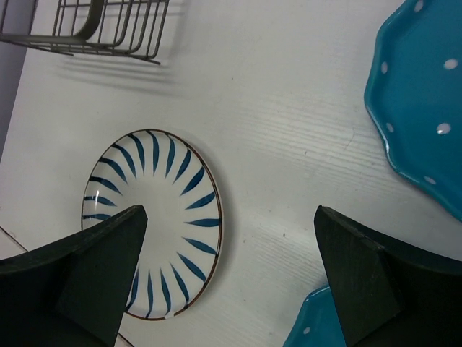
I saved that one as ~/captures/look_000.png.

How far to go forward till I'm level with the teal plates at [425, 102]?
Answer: Around 8.6cm.
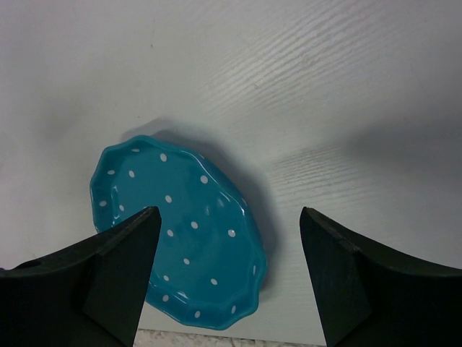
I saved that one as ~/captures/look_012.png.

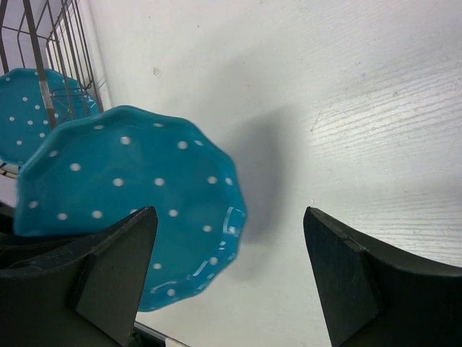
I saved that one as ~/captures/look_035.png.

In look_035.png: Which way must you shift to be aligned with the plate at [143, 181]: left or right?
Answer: Left.
